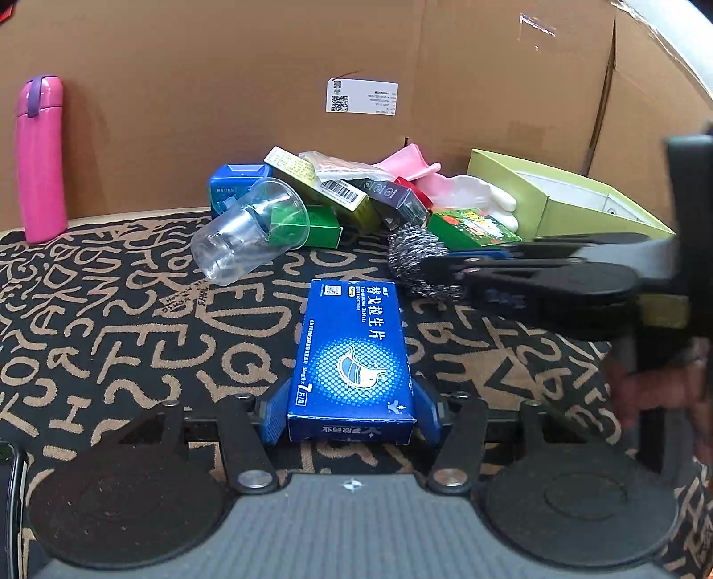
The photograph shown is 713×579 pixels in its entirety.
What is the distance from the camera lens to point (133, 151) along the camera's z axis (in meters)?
0.299

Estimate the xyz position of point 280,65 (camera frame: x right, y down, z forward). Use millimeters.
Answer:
(-77, -253, 284)

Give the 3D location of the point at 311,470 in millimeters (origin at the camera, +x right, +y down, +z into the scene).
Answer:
(-18, 74, 130)

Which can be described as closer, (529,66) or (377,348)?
(377,348)

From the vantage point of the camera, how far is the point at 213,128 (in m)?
0.311

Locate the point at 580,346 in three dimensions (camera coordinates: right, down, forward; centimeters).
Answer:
(18.5, 3.7, 22.0)

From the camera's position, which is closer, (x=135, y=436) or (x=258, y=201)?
(x=135, y=436)

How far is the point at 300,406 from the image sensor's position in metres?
0.131

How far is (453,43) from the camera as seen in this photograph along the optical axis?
11.43 inches

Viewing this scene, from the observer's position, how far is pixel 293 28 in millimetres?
259

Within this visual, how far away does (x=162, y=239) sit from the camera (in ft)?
0.921

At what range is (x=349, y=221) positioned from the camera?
0.305 m

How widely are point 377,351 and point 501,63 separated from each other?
0.403 metres

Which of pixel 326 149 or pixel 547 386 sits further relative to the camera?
pixel 326 149

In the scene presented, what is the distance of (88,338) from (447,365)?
236 millimetres

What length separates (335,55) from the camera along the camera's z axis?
287mm

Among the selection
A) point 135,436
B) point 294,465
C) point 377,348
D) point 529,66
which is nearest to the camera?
point 135,436

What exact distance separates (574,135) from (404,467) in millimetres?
534

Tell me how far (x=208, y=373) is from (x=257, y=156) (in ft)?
0.896

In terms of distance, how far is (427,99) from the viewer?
1.098 ft

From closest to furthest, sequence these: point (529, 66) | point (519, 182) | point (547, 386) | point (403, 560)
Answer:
1. point (403, 560)
2. point (547, 386)
3. point (519, 182)
4. point (529, 66)

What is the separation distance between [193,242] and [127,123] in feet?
0.750

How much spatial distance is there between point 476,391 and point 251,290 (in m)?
0.167
